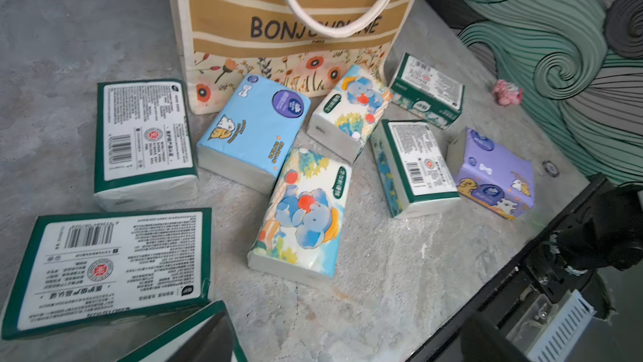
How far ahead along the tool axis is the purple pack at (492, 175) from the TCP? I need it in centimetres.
Around 33.1 cm forward.
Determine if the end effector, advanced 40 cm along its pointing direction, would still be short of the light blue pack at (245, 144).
No
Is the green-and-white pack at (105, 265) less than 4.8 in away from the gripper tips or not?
No
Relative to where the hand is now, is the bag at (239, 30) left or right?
left
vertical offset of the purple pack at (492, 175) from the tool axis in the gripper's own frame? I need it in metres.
For the arm to point straight at the purple pack at (492, 175), its up/down shift in the gripper's frame is 0.132 m down.
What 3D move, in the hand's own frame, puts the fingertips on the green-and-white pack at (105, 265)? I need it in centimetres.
In the tool frame, the offset from the fingertips to the green-and-white pack at (105, 265) is 20.6 cm left, 9.2 cm down and 11.2 cm forward.
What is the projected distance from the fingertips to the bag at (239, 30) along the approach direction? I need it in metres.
That'd be 0.314 m.
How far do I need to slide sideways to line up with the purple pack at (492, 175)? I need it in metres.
0.239 m right to line up with the purple pack at (492, 175).
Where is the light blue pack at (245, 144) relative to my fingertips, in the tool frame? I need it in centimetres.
The TCP reaches the light blue pack at (245, 144) after a tool-frame translation of 12.3 cm left, 4.6 cm down and 25.0 cm forward.
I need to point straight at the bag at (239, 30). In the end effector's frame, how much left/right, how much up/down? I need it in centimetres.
The alignment correction needed for the bag at (239, 30) in gripper coordinates is 13.1 cm left and 7.0 cm up.
